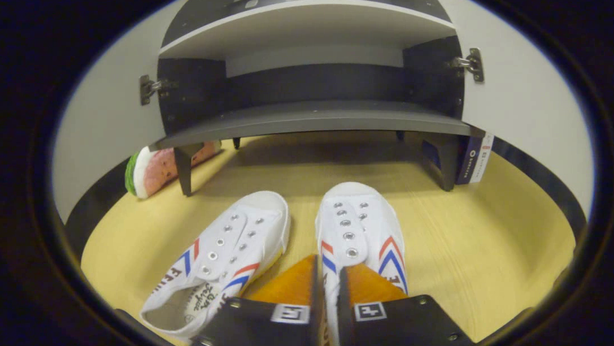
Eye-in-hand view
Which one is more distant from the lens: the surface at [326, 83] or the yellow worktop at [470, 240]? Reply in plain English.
Probably the surface at [326, 83].
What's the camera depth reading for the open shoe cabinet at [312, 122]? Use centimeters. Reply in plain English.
18.3cm from the camera.
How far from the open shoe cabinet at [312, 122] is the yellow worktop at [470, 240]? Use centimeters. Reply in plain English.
About 25.4cm apart.
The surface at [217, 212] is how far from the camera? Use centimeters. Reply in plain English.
It's roughly 23.9cm from the lens.
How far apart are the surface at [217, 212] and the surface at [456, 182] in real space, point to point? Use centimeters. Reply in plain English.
40.1cm
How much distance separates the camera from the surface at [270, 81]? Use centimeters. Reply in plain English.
Depth: 40.8cm.
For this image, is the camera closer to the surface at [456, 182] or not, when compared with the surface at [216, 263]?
nope
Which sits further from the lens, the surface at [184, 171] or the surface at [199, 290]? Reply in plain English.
The surface at [184, 171] is the more distant one.
